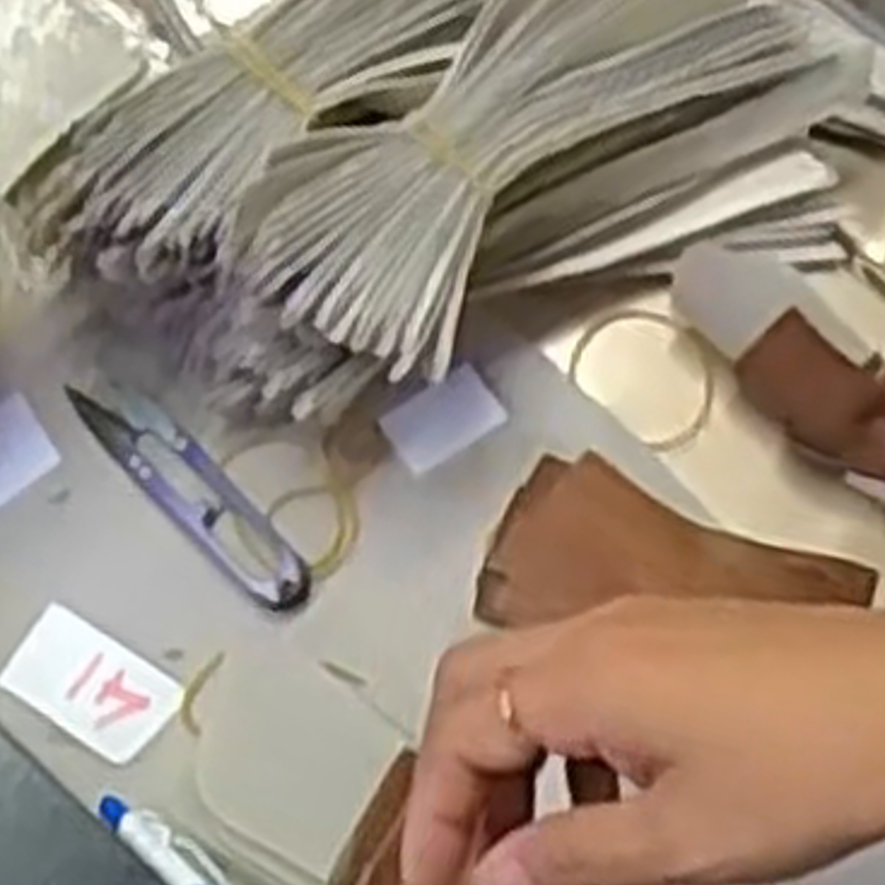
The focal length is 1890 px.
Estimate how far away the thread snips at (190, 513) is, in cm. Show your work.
Edge pixels: (72, 384), (290, 615)
Physical size ~ 10.0 cm
Size in pixels = sqrt((290 - 72)**2 + (615 - 384)**2) = 318 px
Depth = focal length * physical size / size in pixels = 1890 * 10.0 / 318 = 59.4 cm
